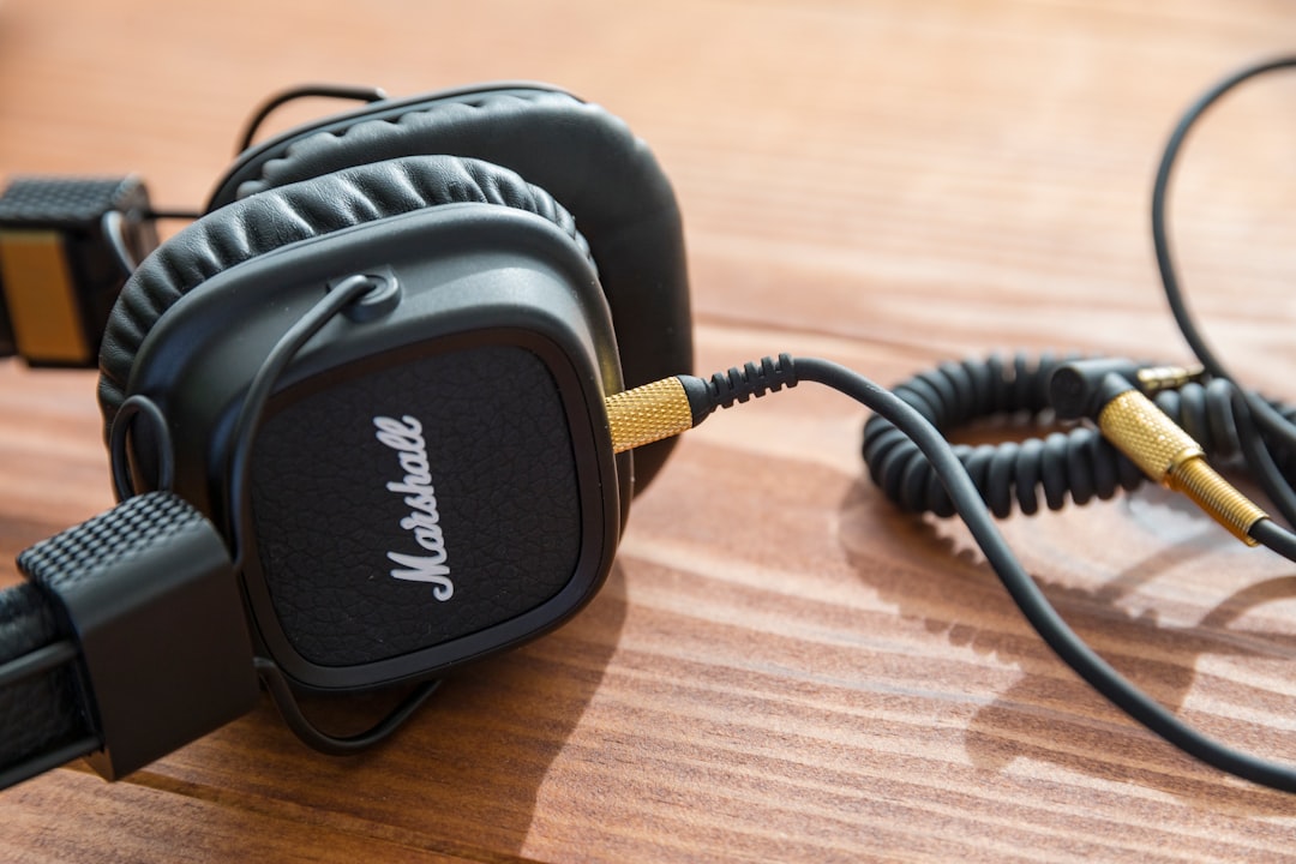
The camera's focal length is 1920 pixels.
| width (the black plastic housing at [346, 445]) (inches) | 2.6 |
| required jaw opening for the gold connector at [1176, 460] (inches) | 0.3 |
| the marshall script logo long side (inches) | 1.0 |
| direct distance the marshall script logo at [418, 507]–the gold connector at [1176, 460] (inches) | 4.8 |
